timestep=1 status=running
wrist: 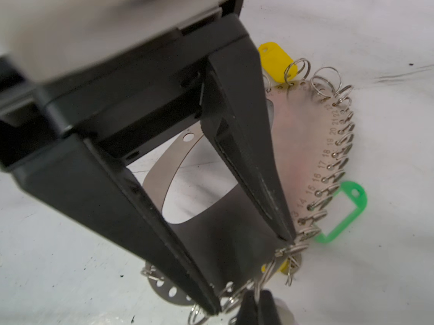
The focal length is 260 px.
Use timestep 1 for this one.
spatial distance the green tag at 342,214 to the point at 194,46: 14 centimeters
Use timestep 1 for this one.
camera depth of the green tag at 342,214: 16 centimeters
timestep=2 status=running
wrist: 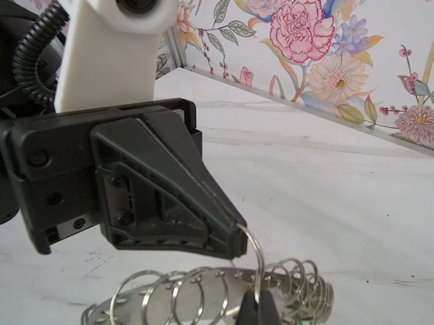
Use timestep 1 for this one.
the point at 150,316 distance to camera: 18 centimeters
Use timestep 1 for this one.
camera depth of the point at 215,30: 9 centimeters
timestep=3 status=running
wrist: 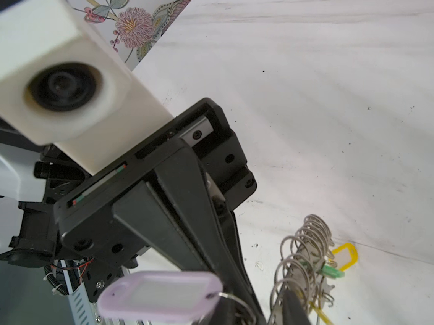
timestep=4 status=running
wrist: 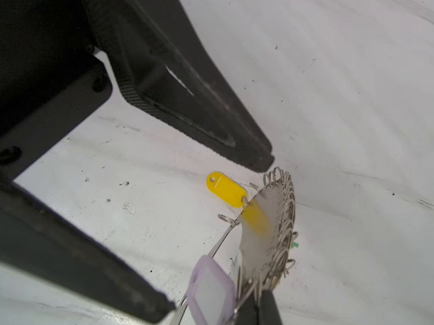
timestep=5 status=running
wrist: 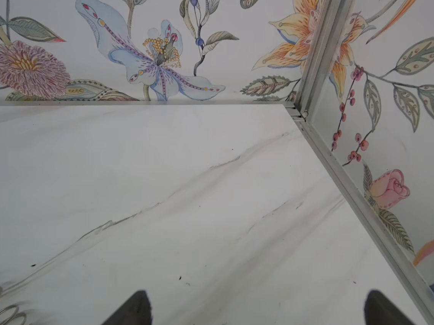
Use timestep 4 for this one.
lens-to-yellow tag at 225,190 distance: 28 centimeters
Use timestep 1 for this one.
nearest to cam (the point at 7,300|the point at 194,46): the point at 194,46
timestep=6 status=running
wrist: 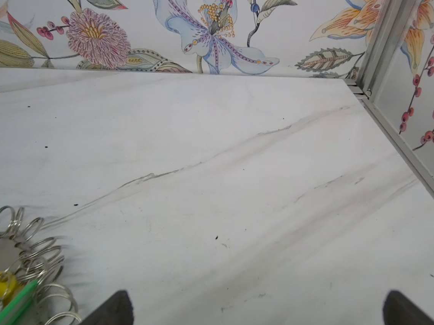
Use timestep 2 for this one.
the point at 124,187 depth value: 14 centimeters
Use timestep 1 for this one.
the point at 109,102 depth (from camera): 9 centimeters
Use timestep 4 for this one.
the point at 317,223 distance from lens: 28 centimeters
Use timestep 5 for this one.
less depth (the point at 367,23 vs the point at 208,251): the point at 208,251
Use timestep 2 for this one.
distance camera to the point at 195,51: 83 centimeters
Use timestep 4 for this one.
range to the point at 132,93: 11 centimeters
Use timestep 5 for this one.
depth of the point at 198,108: 45 centimeters
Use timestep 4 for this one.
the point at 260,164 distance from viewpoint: 8 centimeters
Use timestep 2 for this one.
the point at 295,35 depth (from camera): 55 centimeters
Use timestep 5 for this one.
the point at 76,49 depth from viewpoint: 42 centimeters
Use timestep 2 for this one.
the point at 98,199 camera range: 15 centimeters
